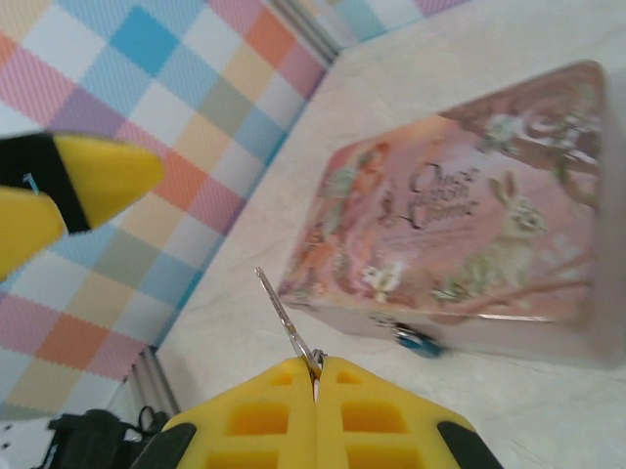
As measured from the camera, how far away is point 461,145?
284mm

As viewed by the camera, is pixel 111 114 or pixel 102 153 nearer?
pixel 102 153

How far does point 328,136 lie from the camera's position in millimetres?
643

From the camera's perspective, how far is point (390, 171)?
1.081ft

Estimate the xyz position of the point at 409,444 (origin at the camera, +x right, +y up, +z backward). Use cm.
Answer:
(1.5, -3.2, -5.9)

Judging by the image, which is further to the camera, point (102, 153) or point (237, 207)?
point (237, 207)

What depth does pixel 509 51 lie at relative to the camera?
0.428 meters

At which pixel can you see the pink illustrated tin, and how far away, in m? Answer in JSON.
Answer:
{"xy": [460, 225], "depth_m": 0.248}

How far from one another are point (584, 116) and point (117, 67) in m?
0.684

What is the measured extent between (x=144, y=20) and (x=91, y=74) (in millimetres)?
134

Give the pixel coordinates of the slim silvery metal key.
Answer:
[284, 318]

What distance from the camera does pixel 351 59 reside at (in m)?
0.741

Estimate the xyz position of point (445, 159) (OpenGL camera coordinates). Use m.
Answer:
(0.103, 0.057, -0.288)

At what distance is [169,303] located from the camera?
30.22 inches

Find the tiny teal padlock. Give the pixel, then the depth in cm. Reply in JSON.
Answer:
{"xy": [419, 342], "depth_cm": 28.0}

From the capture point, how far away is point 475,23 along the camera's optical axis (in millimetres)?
502

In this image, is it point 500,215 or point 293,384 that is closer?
point 293,384

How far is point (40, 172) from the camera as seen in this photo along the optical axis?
0.725 feet

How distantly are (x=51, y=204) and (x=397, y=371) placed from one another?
0.285m

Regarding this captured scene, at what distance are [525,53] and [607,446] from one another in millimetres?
375
